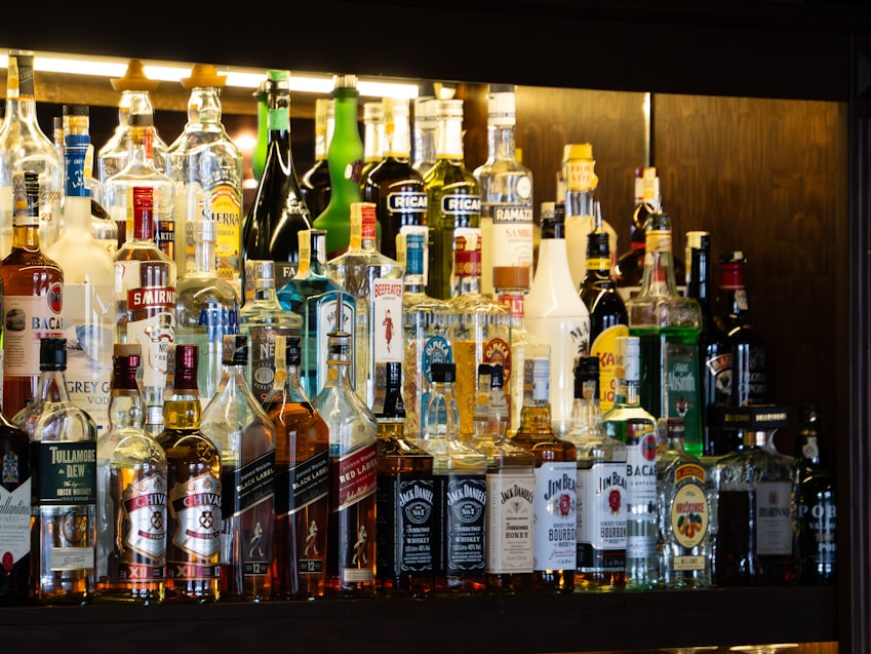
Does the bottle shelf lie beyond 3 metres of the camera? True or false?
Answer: false
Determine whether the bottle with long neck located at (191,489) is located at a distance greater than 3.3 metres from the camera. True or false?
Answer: false
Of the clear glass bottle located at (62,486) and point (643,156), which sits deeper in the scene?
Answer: point (643,156)
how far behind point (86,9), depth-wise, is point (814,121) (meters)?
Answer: 0.44
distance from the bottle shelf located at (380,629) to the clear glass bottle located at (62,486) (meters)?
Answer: 0.39
